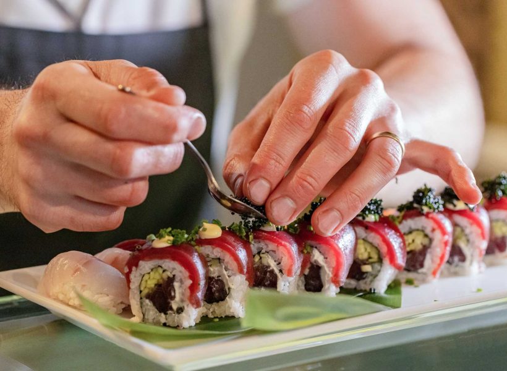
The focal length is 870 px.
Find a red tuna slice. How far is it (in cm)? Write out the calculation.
Position in the image: (182, 260)
Edges: (136, 251), (205, 278)
Apparent span = sqrt((205 - 136)**2 + (278 - 251)**2) = 74 px
Actual span ~ 4.1 cm
Distance = focal length * actual span / apparent span = 870 * 4.1 / 74 = 48.2 cm
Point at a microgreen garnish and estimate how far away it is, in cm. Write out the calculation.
Position in the image: (423, 201)
Edges: (397, 207), (441, 198)
Apparent span = sqrt((441 - 397)**2 + (207 - 198)**2) = 45 px
Actual span ~ 3.0 cm
Distance = focal length * actual span / apparent span = 870 * 3.0 / 45 = 58.0 cm
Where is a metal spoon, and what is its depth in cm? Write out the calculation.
Position in the image: (213, 181)
Edges: (121, 85), (264, 218)
Apparent span = sqrt((264 - 121)**2 + (218 - 85)**2) = 195 px
Actual span ~ 11.3 cm
Distance = focal length * actual span / apparent span = 870 * 11.3 / 195 = 50.4 cm
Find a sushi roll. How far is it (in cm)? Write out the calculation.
Position in the image: (425, 236)
Edges: (425, 185), (425, 281)
Apparent span = 281 - 185 = 96 px
Actual span ~ 6.3 cm
Distance = focal length * actual span / apparent span = 870 * 6.3 / 96 = 57.1 cm
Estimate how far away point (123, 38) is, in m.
0.653
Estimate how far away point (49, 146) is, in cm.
41.7
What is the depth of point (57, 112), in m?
0.414
